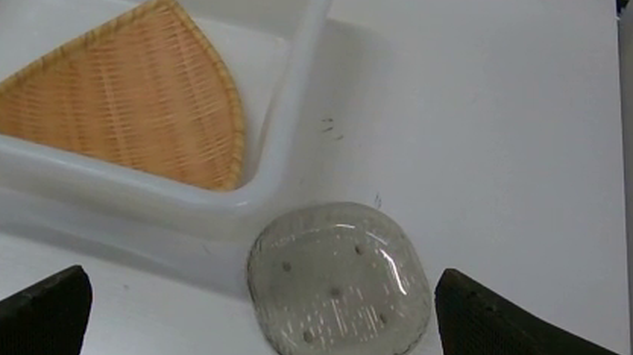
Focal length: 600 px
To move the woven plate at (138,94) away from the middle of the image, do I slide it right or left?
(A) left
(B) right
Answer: (A)
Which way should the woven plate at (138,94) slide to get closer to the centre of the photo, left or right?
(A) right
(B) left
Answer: (A)
